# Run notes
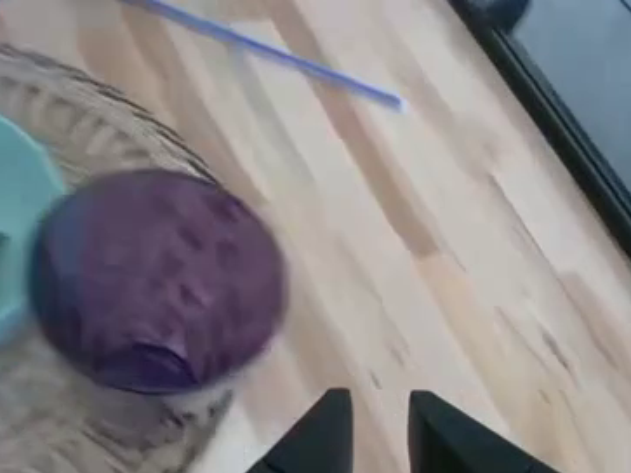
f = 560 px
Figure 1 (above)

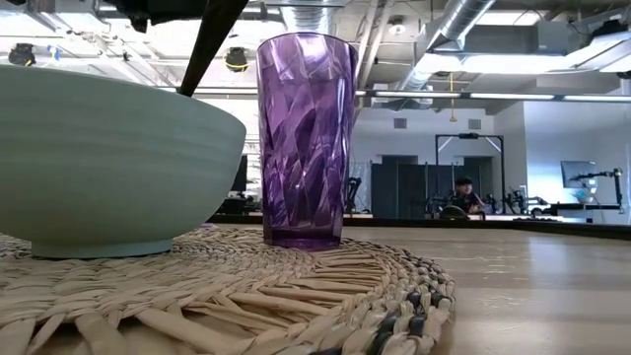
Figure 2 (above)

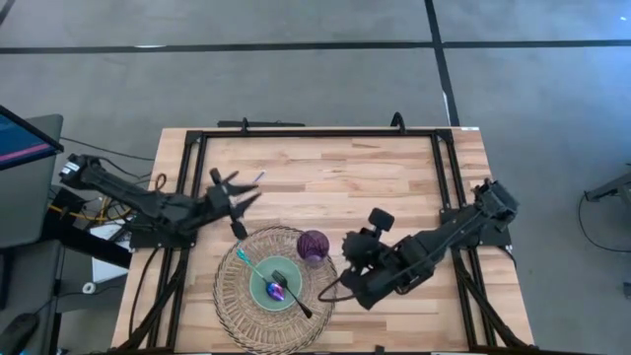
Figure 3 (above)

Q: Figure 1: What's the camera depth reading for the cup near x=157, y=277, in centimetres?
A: 20.3 centimeters
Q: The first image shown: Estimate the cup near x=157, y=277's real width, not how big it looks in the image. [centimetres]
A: 8.9 centimeters
